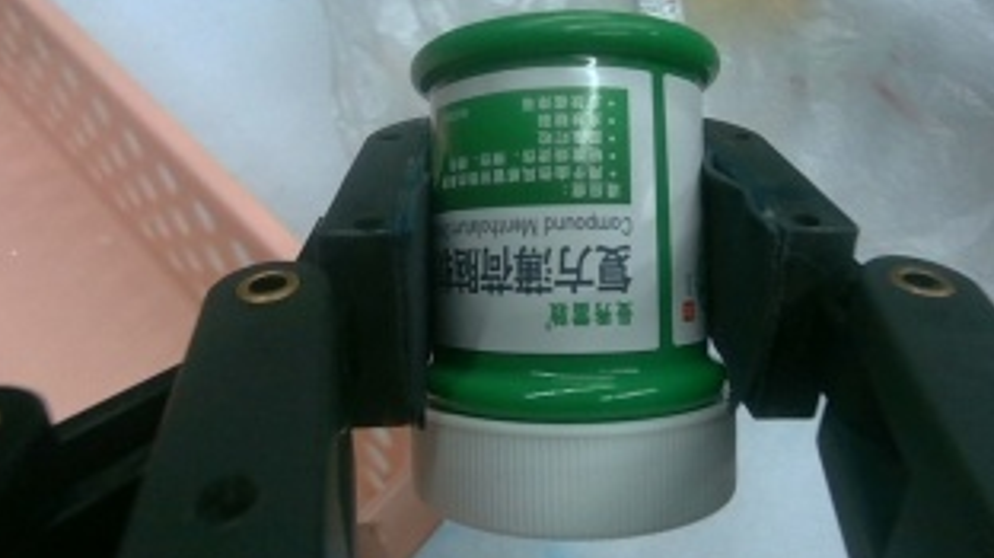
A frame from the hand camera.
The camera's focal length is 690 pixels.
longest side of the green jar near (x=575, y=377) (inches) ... 2.5
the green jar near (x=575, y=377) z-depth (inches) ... 3.3
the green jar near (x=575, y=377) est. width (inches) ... 1.4
